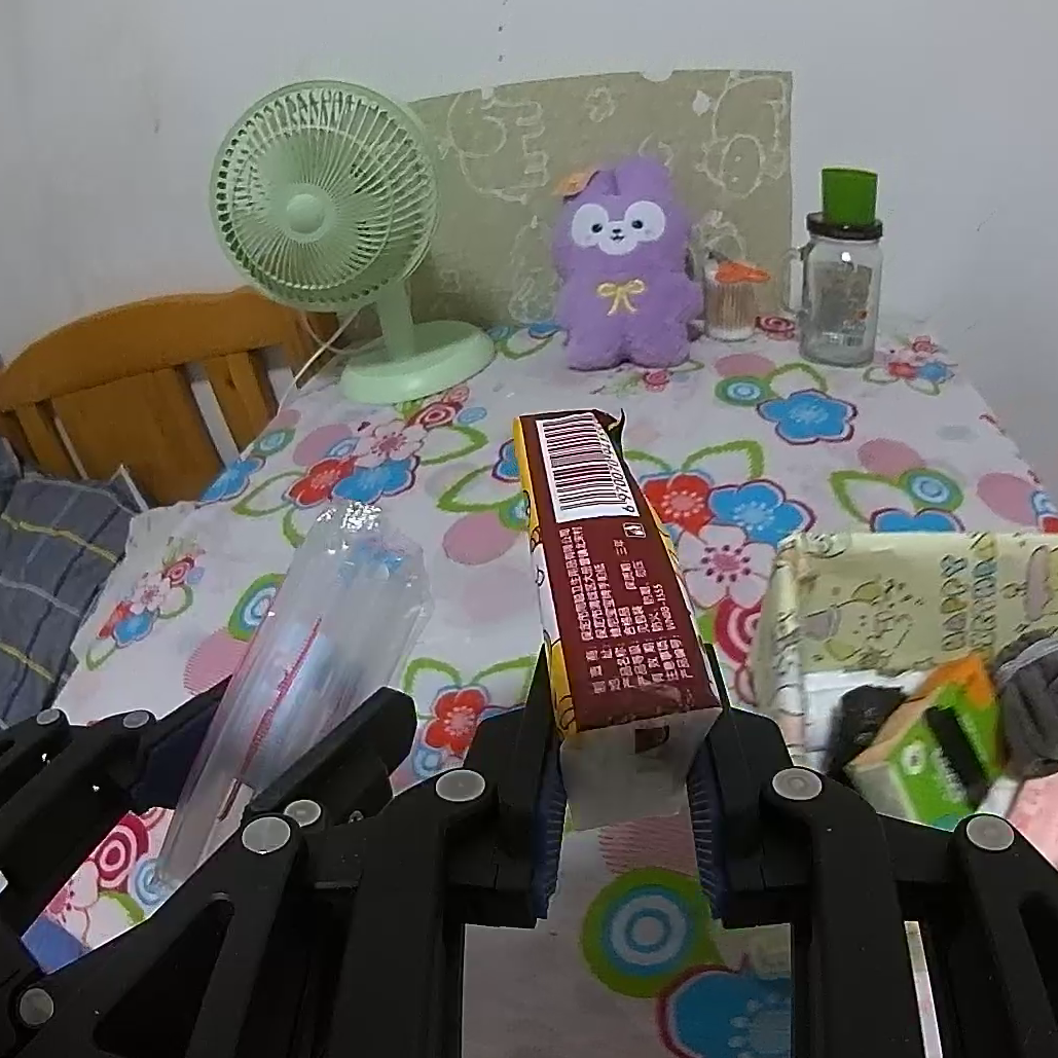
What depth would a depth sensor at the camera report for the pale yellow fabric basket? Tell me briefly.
Depth: 253 mm.
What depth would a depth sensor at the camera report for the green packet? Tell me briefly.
Depth: 181 mm.
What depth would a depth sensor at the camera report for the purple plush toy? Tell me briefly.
Depth: 564 mm.
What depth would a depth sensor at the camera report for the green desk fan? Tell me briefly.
Depth: 415 mm.
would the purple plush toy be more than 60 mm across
Yes.
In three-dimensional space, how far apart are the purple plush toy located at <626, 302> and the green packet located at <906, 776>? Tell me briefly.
Best guess: 481 mm.
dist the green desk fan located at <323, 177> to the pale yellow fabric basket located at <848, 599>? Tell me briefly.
roughly 477 mm
